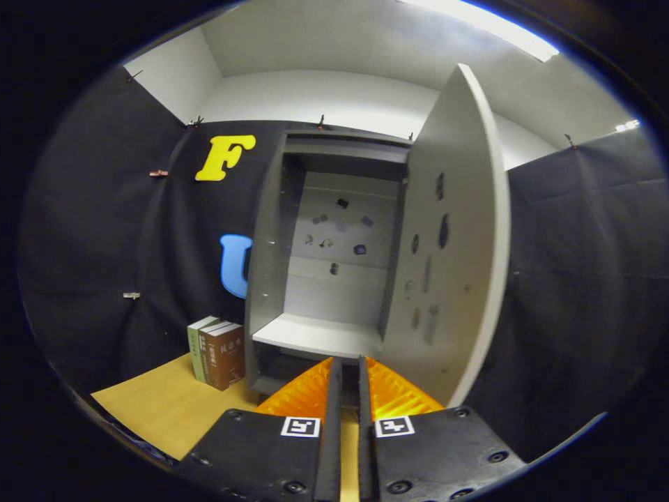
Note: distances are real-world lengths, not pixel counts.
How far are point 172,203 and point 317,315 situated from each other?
890mm

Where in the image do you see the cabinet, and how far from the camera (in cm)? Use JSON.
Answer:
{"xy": [291, 278], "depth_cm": 77.7}

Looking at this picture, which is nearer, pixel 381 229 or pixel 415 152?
pixel 415 152

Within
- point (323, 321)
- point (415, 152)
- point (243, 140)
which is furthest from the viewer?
point (243, 140)

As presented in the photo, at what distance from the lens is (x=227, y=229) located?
87.3cm

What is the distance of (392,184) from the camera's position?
778 millimetres

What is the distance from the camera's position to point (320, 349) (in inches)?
18.22

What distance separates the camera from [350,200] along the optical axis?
30.93 inches

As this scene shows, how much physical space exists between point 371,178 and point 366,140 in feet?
0.841

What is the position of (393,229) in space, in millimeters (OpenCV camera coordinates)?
(202, -88, 766)

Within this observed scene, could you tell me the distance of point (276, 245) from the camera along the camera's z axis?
2.089 feet

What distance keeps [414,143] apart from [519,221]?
2.712ft

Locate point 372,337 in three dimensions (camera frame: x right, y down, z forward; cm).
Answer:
(10.7, 28.4, 60.9)

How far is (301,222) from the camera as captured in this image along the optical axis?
790mm

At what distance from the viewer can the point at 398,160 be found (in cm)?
54.7

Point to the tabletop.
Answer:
[173, 404]

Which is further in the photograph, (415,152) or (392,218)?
(392,218)

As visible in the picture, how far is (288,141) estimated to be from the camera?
0.553 m

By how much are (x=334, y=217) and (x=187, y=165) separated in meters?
0.826
